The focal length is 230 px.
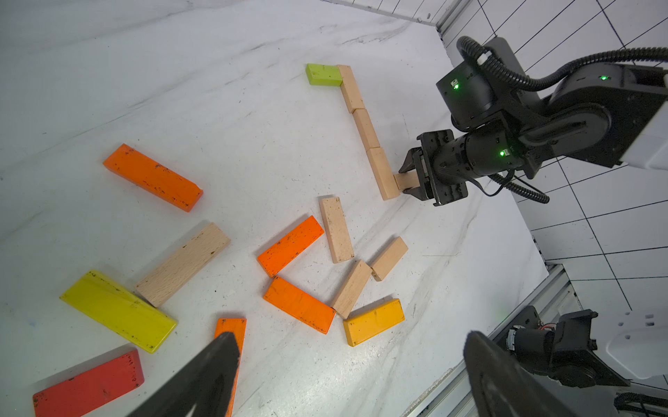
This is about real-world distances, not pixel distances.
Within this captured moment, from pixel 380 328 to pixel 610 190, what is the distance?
1.902 feet

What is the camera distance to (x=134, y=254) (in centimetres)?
24.3

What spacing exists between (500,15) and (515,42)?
0.08 metres

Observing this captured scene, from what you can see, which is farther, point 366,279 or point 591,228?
point 591,228

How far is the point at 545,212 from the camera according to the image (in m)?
0.61

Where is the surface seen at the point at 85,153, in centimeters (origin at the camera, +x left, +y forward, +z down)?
(27.4, 24.8, -5.6)

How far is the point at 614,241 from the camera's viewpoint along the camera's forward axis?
50.9 cm

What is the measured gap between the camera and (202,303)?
256mm

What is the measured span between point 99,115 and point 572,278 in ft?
3.11

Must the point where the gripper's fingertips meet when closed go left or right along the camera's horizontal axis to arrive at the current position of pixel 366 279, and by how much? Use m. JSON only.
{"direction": "right", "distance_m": 0.033}

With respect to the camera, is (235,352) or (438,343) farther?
(438,343)

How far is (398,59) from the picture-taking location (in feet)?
1.79

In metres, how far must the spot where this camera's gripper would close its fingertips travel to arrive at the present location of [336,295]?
0.23

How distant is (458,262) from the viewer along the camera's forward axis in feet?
1.46

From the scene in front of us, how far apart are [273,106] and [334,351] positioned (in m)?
0.34

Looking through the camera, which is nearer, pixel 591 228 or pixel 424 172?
pixel 424 172

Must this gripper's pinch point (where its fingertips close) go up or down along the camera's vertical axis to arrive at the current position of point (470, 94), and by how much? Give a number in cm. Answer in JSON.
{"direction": "up", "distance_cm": 15.8}

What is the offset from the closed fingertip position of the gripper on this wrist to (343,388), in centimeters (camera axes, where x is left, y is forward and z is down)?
(0.1, 19.8, 16.1)

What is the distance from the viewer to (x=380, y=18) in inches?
21.92

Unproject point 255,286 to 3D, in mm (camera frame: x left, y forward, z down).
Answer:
(107, 283, 88)

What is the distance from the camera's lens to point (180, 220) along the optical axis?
0.881 ft

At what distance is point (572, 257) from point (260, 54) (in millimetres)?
809

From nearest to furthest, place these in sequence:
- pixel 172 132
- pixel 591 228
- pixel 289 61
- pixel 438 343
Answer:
pixel 172 132 < pixel 438 343 < pixel 289 61 < pixel 591 228

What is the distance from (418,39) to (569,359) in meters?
0.69

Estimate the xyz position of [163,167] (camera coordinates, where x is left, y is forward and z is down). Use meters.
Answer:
(0.203, 0.264, -0.044)

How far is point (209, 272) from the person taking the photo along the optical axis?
26.8cm

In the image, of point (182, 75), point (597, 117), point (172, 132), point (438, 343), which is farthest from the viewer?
point (438, 343)
